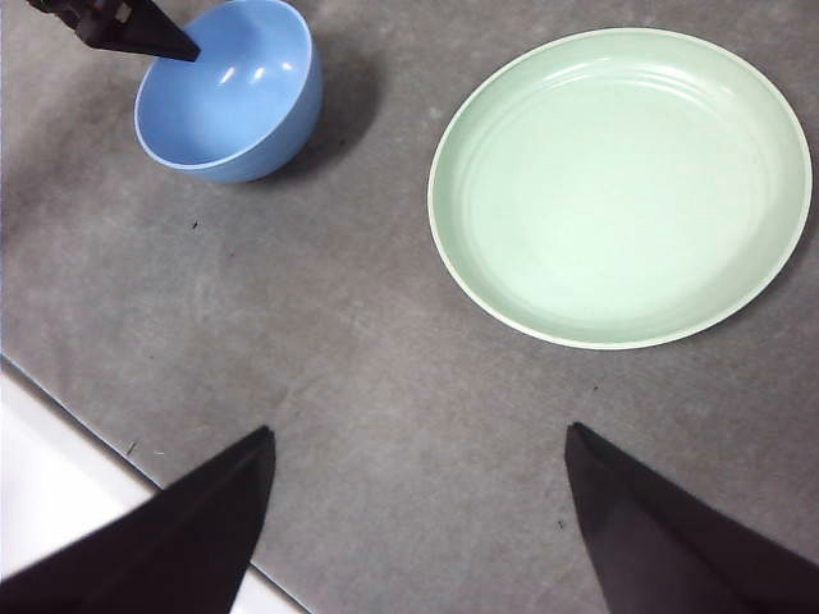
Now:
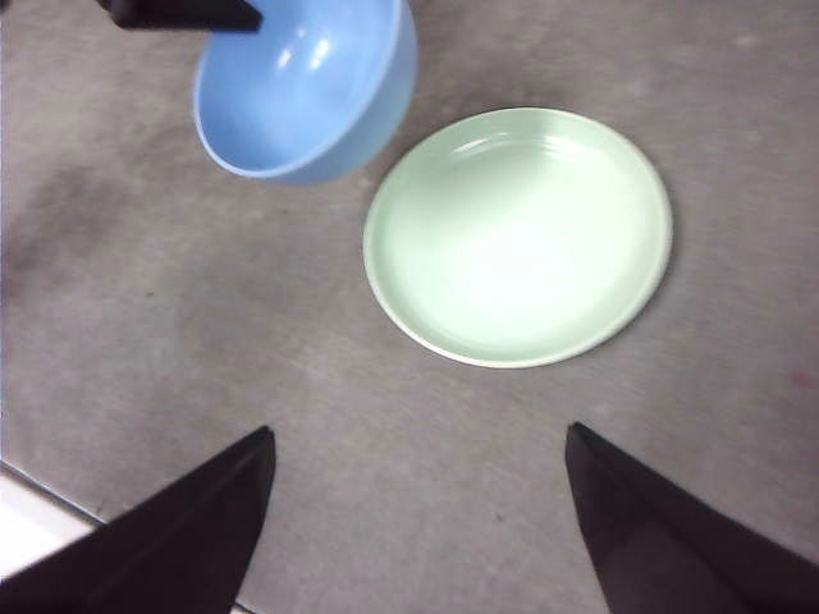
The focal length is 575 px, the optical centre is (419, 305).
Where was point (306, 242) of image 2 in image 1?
[365, 179]
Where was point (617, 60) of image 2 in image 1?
out of view
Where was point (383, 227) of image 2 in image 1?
[453, 167]
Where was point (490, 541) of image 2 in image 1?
[546, 547]
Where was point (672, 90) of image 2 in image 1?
out of view
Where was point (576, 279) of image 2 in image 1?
[684, 247]
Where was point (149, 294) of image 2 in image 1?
[193, 225]
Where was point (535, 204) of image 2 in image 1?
[642, 149]
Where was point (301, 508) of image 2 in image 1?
[336, 478]
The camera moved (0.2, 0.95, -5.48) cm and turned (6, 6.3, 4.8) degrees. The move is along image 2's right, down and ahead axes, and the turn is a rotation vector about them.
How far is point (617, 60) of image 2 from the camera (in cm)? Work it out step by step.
In image 1: out of view, so can't triangulate
Depth ≈ 46.0 cm
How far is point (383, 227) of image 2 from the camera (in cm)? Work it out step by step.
In image 1: (453, 167)
Lens distortion: small
Without the rotation = (453, 167) rotated by (-6, -6.3, -4.8) degrees = (381, 230)
Shift in y = 230 − 227 = 3 px, too small to triangulate
Depth ≈ 41.9 cm
